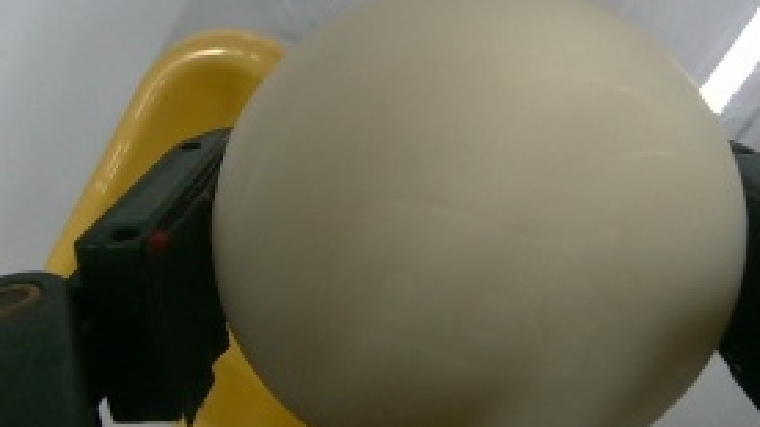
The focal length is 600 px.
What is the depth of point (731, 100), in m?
0.156
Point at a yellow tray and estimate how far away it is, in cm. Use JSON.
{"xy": [202, 81], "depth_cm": 13.5}
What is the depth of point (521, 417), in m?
0.073
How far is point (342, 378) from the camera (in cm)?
7.4
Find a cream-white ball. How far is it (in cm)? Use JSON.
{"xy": [480, 230], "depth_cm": 6.8}
